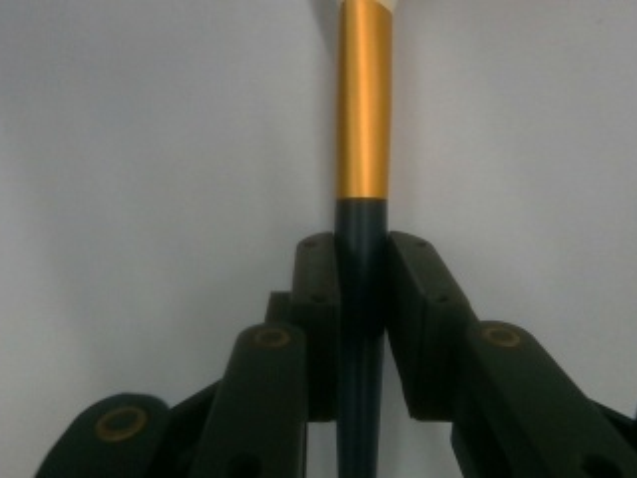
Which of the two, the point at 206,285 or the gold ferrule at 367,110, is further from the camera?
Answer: the point at 206,285
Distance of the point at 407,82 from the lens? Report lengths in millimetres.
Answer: approx. 119 millimetres
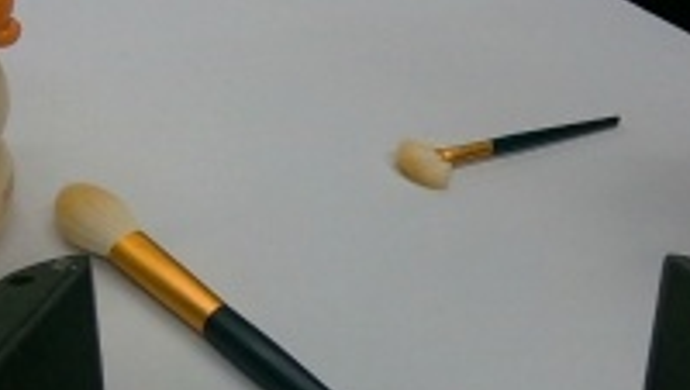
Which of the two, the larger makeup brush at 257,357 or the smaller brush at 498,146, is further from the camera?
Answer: the smaller brush
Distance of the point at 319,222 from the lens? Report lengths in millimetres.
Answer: approx. 311 millimetres
